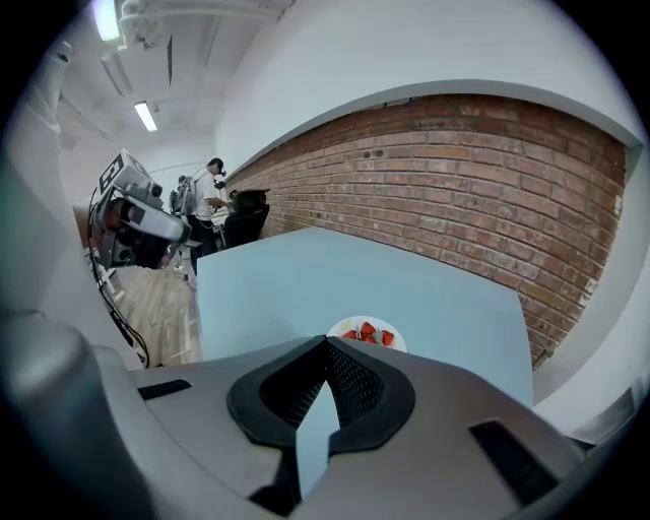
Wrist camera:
Q1. Give a pixel on a brick wall, and its distance along the optical axis in centimetres. Not visible? Then just say 'none'.
A1. (457, 194), 43.7 centimetres

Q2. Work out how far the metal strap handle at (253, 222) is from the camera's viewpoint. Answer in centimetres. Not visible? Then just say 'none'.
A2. none

Q3. Locate a plate and estimate the distance from the camera (centimetres). Not visible? Then just say 'none'.
A3. (392, 326), 29.3 centimetres

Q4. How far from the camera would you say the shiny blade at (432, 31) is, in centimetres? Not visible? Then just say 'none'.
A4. none

